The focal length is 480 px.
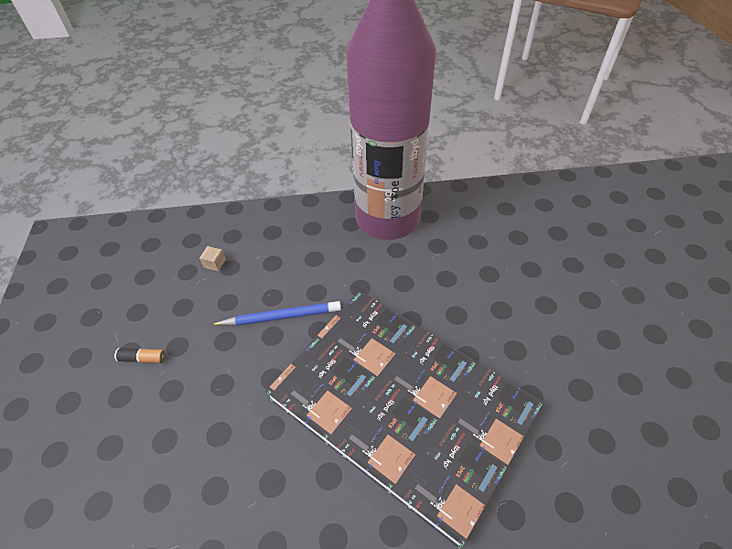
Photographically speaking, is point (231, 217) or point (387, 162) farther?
point (231, 217)

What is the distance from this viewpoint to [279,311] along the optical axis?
55.6 centimetres

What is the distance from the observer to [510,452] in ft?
1.470

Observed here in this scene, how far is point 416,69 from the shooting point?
0.452m

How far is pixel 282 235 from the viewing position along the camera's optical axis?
64.2 centimetres

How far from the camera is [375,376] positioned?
1.631ft

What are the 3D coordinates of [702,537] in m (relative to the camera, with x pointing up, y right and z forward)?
(-0.227, 0.290, 0.418)

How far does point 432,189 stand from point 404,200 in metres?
0.120

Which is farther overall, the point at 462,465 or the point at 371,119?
the point at 371,119

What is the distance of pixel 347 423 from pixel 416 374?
86 millimetres

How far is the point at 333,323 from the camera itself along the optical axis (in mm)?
537

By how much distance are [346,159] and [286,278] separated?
4.618 ft

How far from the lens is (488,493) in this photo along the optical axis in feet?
1.401

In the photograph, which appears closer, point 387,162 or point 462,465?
point 462,465

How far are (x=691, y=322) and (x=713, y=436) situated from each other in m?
0.133

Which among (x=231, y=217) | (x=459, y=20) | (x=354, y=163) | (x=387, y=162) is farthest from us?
(x=459, y=20)

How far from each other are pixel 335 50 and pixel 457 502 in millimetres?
2425

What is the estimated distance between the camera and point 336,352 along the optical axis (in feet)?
1.689

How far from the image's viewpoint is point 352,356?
512mm

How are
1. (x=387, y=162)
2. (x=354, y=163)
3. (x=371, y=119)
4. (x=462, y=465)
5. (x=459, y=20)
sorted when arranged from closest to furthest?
(x=462, y=465), (x=371, y=119), (x=387, y=162), (x=354, y=163), (x=459, y=20)

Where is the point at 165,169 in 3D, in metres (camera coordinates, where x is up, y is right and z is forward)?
(0.414, -0.794, 1.916)

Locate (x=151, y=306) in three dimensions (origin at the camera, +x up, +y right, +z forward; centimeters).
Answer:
(-3.8, -25.6, 57.8)

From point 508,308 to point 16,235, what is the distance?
5.998 feet
